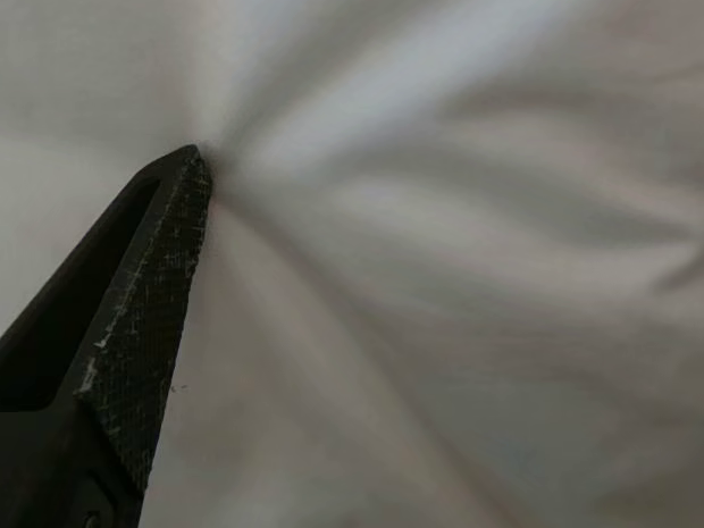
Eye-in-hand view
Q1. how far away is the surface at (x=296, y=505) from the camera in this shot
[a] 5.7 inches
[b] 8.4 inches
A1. a

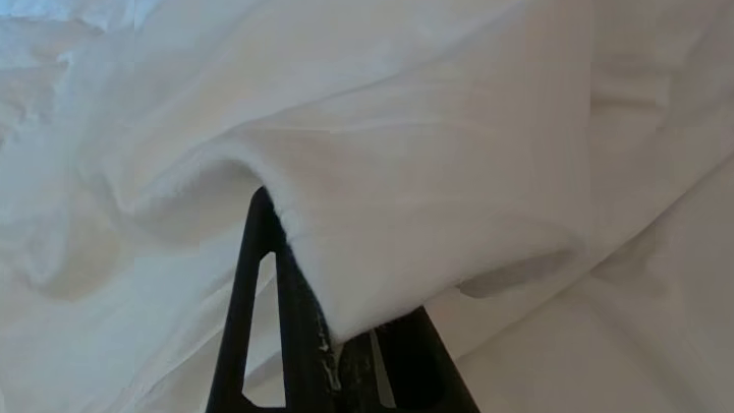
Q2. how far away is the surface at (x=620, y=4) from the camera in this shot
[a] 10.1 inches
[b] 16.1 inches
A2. b

